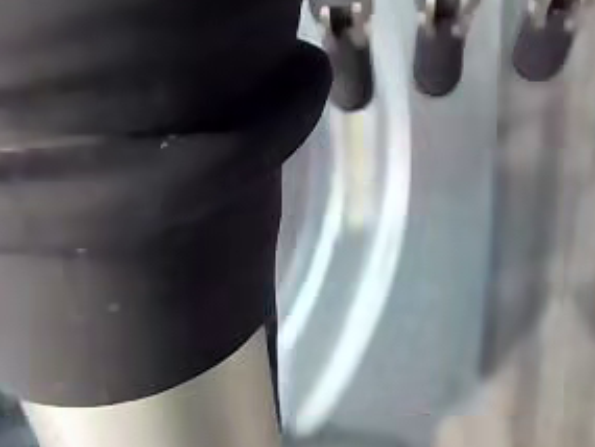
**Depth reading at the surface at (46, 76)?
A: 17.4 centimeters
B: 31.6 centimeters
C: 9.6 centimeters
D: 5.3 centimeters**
D

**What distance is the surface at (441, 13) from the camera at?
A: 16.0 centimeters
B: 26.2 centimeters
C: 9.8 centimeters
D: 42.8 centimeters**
A

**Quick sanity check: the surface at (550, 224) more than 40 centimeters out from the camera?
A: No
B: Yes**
B

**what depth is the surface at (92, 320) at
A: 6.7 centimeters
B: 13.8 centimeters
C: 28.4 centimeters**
A

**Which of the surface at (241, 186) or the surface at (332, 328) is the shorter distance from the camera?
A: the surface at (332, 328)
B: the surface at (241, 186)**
B

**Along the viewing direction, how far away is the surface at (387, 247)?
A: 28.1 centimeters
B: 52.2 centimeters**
B

